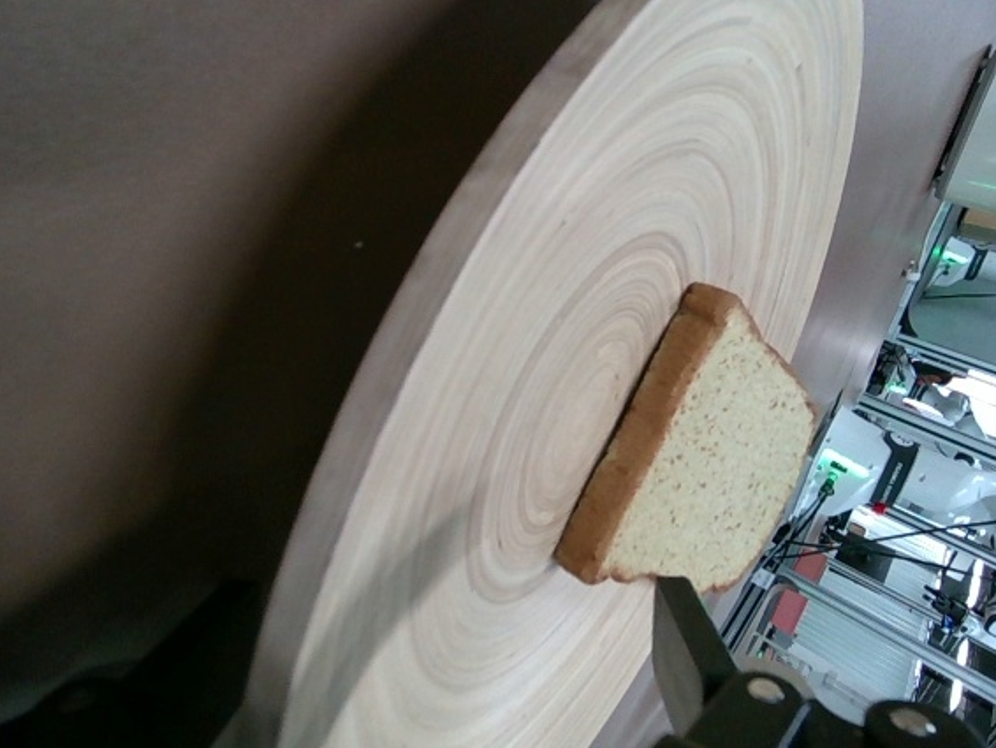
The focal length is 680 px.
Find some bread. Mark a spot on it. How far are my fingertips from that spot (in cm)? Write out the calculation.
Where the fingertips would meet: pixel (458, 591), depth ≈ 16.4 cm
Bread: pixel (694, 479), depth ≈ 26.9 cm
Ahead = object depth − fingertip depth = 26.9 − 16.4 = 10.5 cm
Right of the fingertips ≈ 8.6 cm
Down from the fingertips ≈ -0.4 cm
Distance = √(ahead² + right² + down²) = √(10.5² + 8.6² + (-0.4)²) = 13.6 cm
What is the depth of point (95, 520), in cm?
10.8
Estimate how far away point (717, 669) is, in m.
0.114
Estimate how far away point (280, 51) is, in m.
0.103
